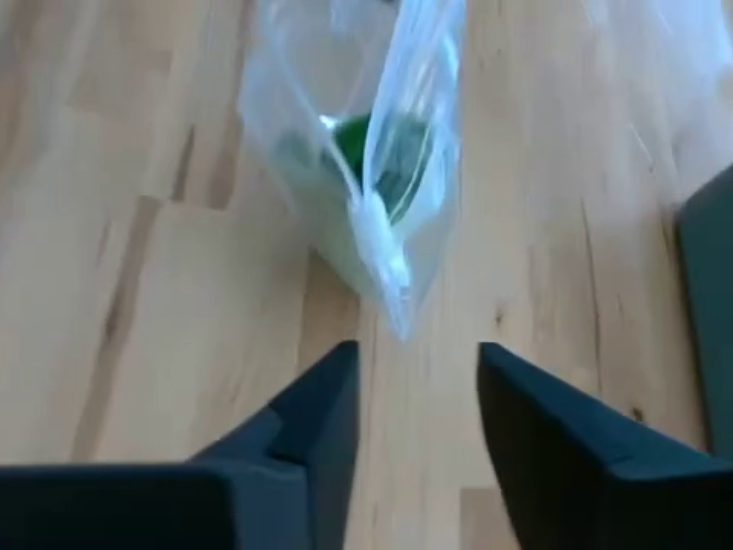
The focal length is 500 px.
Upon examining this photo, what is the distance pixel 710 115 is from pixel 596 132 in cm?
12.3

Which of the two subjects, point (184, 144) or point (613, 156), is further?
point (613, 156)

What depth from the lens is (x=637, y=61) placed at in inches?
15.10

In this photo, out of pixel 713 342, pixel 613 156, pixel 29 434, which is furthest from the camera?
pixel 613 156

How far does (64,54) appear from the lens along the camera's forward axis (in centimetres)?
25.7

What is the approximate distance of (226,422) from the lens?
0.222 m

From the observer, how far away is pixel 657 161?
0.354 metres

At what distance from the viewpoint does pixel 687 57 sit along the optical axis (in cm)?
40.3

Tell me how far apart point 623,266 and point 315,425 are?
11.87 inches

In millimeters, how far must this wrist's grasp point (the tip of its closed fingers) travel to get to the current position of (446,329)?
161

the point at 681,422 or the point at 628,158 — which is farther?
the point at 628,158

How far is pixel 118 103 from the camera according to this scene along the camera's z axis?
25.7 centimetres

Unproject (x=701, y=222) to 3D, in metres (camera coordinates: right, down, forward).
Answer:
(0.213, -0.033, 0.307)

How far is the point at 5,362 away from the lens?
0.207 meters

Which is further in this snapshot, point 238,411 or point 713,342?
point 713,342

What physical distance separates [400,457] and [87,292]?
0.538 feet

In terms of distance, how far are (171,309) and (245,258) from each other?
0.042 metres

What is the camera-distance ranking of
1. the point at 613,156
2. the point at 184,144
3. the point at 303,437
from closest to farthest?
the point at 303,437 < the point at 184,144 < the point at 613,156

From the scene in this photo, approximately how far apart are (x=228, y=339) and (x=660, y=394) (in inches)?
9.86

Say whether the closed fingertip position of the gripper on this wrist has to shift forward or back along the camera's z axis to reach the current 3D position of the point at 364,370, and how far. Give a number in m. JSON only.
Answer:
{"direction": "forward", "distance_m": 0.138}

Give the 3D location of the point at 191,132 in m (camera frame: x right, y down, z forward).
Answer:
(-0.092, -0.075, 0.262)

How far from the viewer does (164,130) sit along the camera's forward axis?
0.259 meters

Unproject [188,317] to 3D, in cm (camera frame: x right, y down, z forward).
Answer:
(-8.3, 2.0, 23.3)

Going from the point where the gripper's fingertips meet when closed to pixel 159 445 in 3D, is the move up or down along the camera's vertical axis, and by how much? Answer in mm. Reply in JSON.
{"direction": "down", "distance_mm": 54}

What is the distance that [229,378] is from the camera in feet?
0.750

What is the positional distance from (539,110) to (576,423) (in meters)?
0.314

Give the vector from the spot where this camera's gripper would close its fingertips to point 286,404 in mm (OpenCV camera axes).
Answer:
(-25, 1, -34)
